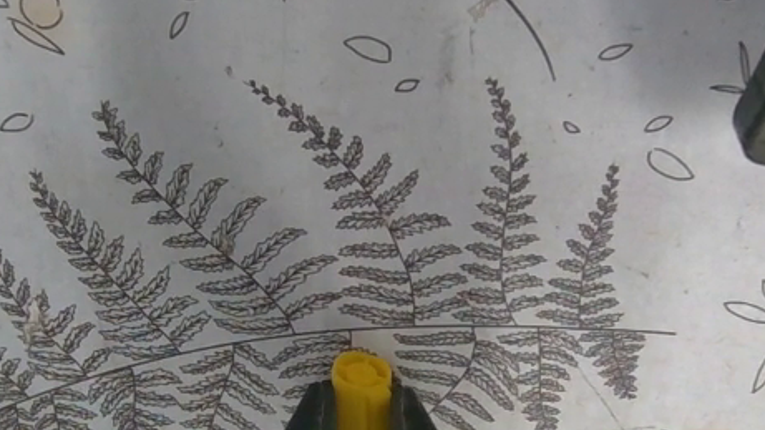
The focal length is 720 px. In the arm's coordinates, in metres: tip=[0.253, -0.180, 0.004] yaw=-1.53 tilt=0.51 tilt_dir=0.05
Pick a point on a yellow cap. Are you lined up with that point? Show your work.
Yellow cap: pixel (359, 371)
Spot straight below the gripper: (370, 398)
Gap right in the image ≈ -0.002 m
Gap up in the image ≈ 0.007 m
Image right, in the arm's axes = (cos(yaw), sin(yaw)) = (cos(-1.53), sin(-1.53)) = (0.041, -0.999)
Image up, in the arm's axes = (-sin(yaw), cos(yaw)) = (0.999, 0.041)
Move = gap right × image right + gap up × image up = -0.002 × (0.041, -0.999) + 0.007 × (0.999, 0.041) = (0.007, 0.002) m
Target = tip + move = (0.253, -0.180) + (0.007, 0.002) = (0.260, -0.178) m
Distance to move = √(0.007² + 0.002²) = 0.007 m
Lined up (within 0.02 m)? 0.007 < 0.02, so yes
